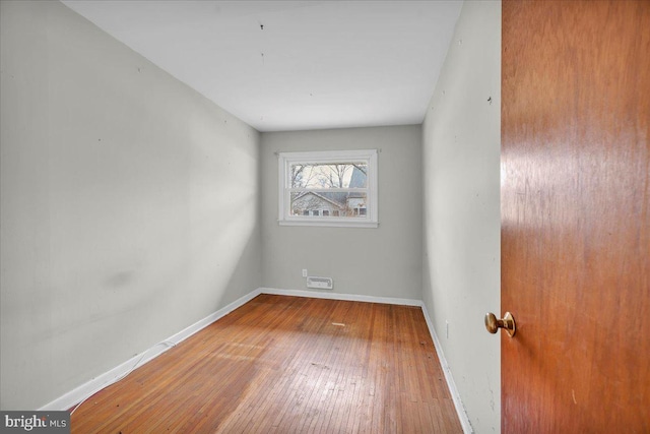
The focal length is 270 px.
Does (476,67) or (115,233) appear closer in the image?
(476,67)

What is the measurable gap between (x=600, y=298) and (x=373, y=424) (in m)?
1.58

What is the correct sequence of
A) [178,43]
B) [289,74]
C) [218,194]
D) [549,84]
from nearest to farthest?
[549,84] → [178,43] → [289,74] → [218,194]

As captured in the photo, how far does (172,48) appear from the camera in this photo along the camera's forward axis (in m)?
2.00

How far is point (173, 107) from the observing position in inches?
96.3

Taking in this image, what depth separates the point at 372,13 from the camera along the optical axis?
162cm

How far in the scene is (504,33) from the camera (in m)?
0.78

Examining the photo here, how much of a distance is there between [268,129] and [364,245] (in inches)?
84.2

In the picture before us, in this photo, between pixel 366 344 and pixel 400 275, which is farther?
pixel 400 275

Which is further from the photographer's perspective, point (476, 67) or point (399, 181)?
point (399, 181)

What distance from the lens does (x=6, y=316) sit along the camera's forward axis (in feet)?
4.53

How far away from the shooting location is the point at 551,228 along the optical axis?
538 mm

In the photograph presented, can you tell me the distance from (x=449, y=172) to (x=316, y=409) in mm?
1775

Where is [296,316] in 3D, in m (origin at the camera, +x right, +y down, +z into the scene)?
(-0.34, 1.16, 3.19)

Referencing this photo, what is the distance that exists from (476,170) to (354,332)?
2064mm

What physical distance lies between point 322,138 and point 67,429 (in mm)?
3567

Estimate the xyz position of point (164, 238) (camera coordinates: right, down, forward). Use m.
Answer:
(-1.39, 0.18, 2.37)

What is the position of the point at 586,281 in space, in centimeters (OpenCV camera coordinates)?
(42, 10, 44)

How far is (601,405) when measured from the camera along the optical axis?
41 centimetres

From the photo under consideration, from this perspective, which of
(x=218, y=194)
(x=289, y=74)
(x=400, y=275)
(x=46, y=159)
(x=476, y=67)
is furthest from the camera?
(x=400, y=275)

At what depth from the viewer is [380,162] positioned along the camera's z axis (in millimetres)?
3732

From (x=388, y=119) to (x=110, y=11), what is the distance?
9.05 feet

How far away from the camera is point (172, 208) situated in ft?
8.04
